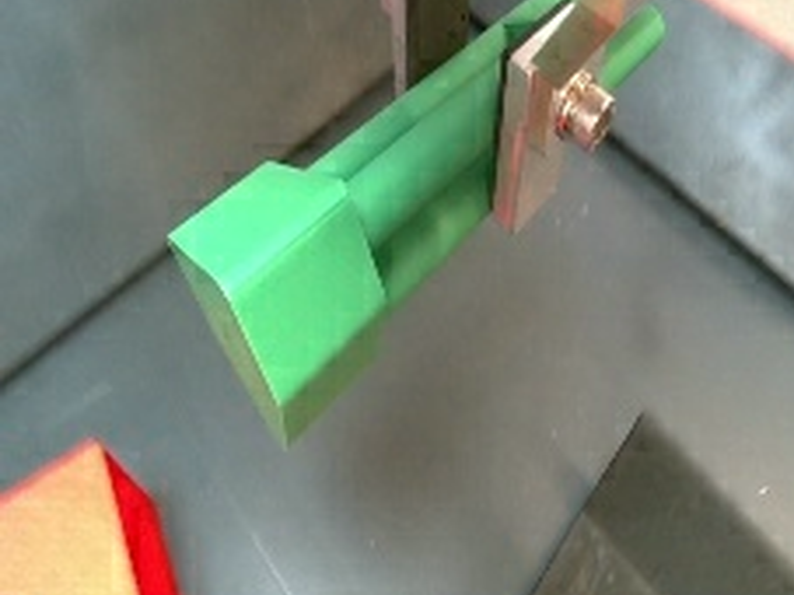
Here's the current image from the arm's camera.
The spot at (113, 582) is 5 centimetres above the tabletop.
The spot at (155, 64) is 5 centimetres above the tabletop.
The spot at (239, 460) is 0 centimetres above the tabletop.
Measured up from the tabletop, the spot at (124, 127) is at 4 centimetres.
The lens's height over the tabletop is 24 centimetres.
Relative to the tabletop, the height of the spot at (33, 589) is 5 centimetres.
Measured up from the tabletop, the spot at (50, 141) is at 5 centimetres.
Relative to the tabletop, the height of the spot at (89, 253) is 2 centimetres.
